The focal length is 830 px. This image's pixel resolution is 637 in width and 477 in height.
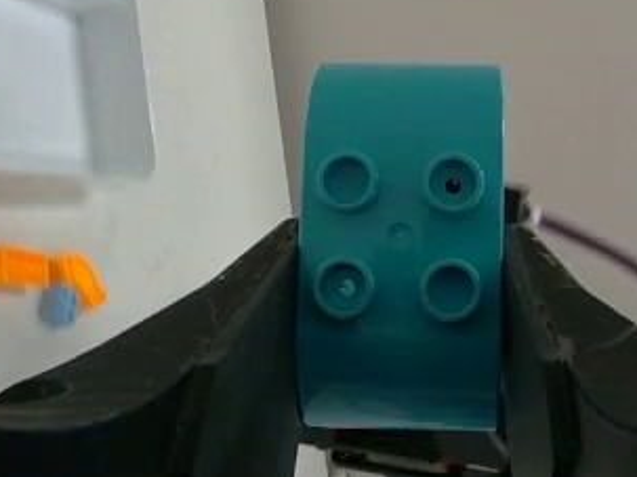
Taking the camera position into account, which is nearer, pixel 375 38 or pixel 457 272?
pixel 457 272

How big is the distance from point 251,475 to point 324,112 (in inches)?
2.21

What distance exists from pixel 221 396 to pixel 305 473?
691 millimetres

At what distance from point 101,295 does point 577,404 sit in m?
0.410

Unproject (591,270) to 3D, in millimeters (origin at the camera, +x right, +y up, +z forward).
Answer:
(269, -32, 789)

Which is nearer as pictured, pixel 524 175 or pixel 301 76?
pixel 524 175

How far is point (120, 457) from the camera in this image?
0.062 meters

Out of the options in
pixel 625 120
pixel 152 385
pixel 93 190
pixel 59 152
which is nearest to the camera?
pixel 152 385

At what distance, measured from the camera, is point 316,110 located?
0.130 meters

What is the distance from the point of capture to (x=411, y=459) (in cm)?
29.9

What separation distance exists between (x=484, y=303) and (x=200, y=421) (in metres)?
0.056

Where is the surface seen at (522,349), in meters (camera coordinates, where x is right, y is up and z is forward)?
(0.026, -0.014, 0.103)

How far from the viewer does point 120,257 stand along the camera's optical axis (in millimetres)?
500

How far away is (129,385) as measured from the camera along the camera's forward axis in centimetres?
8.2

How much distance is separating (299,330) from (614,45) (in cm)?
74.4

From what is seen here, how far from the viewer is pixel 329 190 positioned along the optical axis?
0.424 feet

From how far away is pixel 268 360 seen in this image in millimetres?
108

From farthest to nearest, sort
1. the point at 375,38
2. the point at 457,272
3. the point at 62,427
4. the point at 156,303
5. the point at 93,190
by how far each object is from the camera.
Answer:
the point at 375,38 > the point at 156,303 > the point at 93,190 > the point at 457,272 > the point at 62,427

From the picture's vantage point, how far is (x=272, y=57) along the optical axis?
874mm

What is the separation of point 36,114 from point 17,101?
14mm

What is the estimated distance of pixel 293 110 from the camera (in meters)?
0.860

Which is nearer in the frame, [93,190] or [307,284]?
[307,284]

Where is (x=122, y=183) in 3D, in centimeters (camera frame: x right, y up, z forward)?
(-11.4, 3.4, 51.2)
